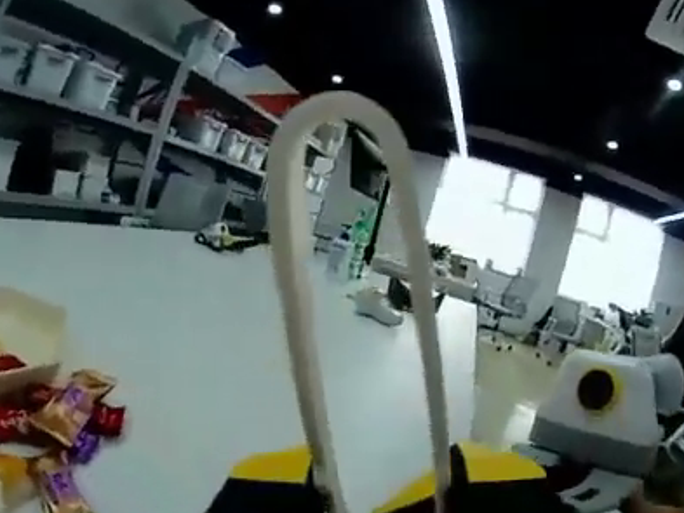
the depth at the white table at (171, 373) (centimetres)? 33.6 centimetres
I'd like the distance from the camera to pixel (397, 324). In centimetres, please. 79.0 centimetres
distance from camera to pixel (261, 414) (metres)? 0.314 metres
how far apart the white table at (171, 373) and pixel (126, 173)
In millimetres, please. 2908 millimetres
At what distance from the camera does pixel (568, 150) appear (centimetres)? 425.4 centimetres
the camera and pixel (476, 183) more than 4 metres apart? yes
